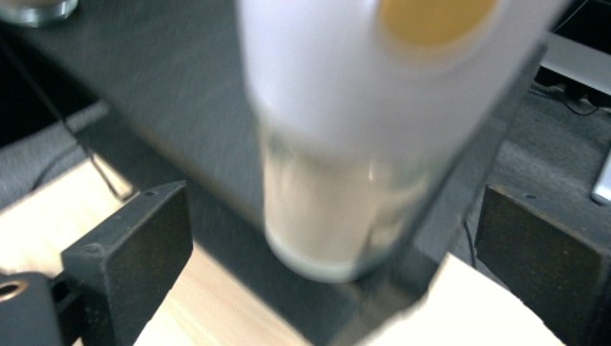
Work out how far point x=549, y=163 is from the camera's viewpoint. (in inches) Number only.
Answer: 62.7
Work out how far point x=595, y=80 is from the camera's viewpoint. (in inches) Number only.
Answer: 34.8
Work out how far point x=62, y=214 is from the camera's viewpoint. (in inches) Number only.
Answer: 20.4
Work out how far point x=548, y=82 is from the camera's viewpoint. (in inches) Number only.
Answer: 77.8
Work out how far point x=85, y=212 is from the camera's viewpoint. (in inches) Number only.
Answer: 20.6
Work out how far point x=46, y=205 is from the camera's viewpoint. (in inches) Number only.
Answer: 20.6
